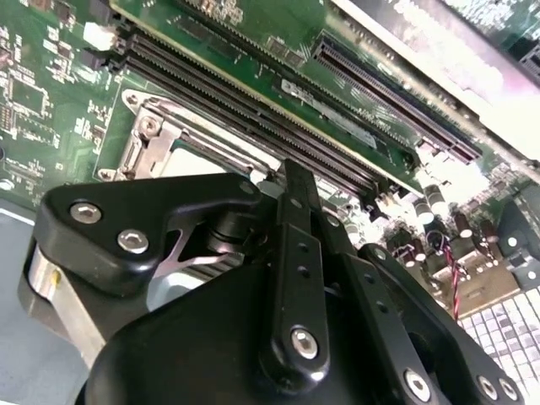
[INFO] camera-nearest of the surface at [189, 113] and the surface at [255, 205]: the surface at [255, 205]
[INFO] point-to-point distance the surface at [96, 218]–the surface at [189, 113]: 9.7 cm
[INFO] lens-to-surface at [35, 361] distance: 17.5 cm
[INFO] point-to-point distance the surface at [532, 227]–the surface at [35, 361]: 26.2 cm
[INFO] the surface at [500, 81] / the surface at [133, 40] distance: 12.8 cm
[INFO] the surface at [532, 227] range from camera: 16.1 cm
[INFO] viewer distance to the surface at [133, 40]: 13.4 cm
